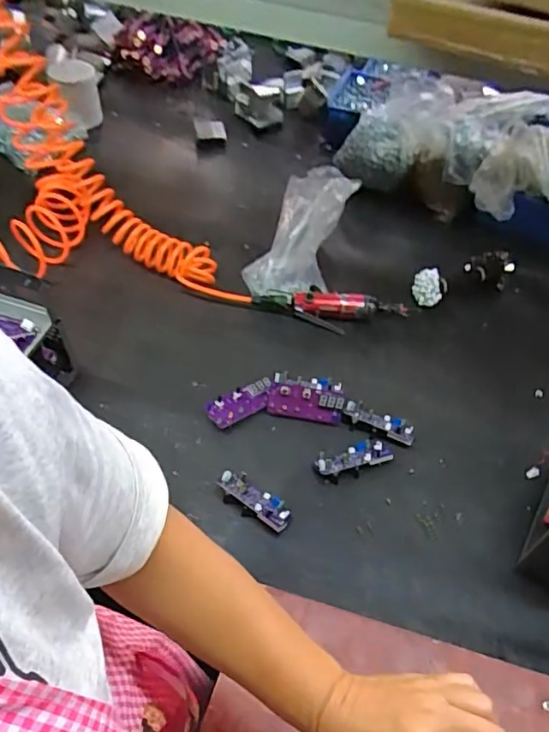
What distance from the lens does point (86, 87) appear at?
1.31 m

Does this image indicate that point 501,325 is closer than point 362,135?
Yes

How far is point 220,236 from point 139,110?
0.36 m

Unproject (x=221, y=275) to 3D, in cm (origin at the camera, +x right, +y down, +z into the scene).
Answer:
(-9.5, -14.6, 108.4)

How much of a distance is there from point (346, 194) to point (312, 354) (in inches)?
11.52

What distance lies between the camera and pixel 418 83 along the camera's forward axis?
1292 mm

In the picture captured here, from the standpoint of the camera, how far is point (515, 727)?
1.774 feet

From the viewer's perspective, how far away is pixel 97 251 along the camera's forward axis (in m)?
1.08

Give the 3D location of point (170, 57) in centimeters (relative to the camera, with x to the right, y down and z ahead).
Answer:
(-22.7, -64.8, 143.2)

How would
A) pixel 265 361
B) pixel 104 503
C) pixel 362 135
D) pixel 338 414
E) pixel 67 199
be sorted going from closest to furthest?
pixel 104 503, pixel 338 414, pixel 265 361, pixel 67 199, pixel 362 135

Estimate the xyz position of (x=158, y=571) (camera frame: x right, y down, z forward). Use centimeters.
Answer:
(-8.4, 15.3, 39.0)

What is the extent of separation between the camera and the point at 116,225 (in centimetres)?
106.6

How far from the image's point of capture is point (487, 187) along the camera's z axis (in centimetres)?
114.9

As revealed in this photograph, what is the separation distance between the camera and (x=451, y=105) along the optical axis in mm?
1224

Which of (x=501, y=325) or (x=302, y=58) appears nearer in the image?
(x=501, y=325)

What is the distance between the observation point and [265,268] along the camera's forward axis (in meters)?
1.04

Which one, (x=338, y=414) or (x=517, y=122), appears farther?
(x=517, y=122)

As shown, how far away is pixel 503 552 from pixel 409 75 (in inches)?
39.49

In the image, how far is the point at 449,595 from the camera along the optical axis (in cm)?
67.9

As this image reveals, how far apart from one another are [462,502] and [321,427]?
23.4cm

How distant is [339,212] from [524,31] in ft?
1.38

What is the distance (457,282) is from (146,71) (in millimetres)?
861

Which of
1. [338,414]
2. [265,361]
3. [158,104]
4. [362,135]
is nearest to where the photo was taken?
[338,414]
